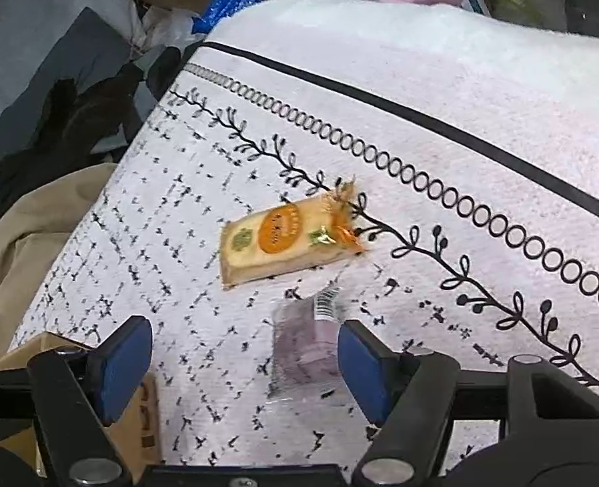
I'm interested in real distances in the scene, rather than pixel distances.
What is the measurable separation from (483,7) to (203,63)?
0.439 meters

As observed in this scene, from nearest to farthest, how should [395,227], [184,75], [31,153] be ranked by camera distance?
[395,227]
[184,75]
[31,153]

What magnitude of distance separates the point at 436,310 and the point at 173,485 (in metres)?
0.196

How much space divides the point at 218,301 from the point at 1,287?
24.28 inches

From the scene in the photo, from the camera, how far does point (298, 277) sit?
29.4cm

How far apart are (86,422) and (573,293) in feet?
0.653

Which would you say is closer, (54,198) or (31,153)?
(54,198)

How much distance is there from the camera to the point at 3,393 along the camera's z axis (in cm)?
7.8

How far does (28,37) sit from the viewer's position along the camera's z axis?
1583mm

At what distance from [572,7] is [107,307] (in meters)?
0.737

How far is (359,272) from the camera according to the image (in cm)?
27.0

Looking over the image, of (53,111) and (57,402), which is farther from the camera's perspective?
(53,111)

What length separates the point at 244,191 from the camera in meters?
0.361

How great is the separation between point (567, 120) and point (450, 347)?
0.408 feet

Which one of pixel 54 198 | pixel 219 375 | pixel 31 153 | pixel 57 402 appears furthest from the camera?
pixel 31 153

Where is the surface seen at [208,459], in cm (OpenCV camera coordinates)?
(-5.2, 13.1, 27.8)

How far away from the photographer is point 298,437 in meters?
0.247

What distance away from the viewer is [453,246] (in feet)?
0.793

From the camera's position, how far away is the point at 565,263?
201mm

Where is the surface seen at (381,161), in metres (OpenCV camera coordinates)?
(0.048, -0.048, 0.286)

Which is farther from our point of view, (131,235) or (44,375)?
(131,235)

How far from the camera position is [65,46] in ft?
5.442

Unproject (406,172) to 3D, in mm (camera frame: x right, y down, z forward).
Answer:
(60, -39, 272)
